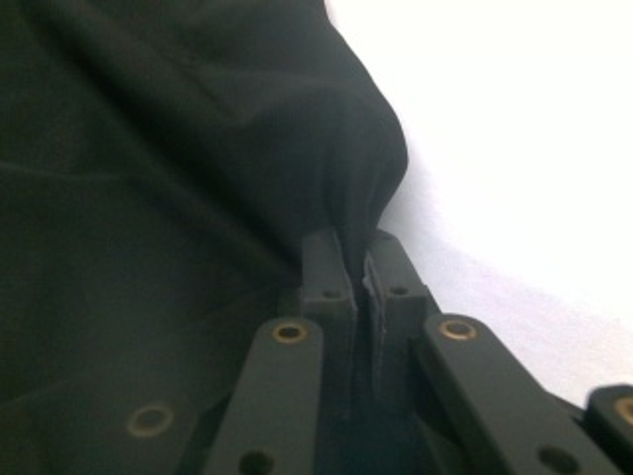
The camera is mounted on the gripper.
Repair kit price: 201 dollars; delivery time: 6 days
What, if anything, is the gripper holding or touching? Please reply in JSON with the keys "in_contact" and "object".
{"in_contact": true, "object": "dark fabric"}
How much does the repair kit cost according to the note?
The repair kit costs 201 dollars.
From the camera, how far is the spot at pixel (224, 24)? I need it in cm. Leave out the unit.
16.9
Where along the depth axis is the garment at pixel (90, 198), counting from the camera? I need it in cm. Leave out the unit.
16.1
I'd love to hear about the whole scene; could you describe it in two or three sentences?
A large piece of dark, softly creased fabric fills the left side of the view, and a plain, brightly lit white surface takes up the right. At the bottom, the two dark jaws of a gripper, with brass-coloured rings around some of their holes, close on the edge of the fabric.
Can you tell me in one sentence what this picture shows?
A dark gripper is pinching the edge of a piece of dark fabric against a bright white background.
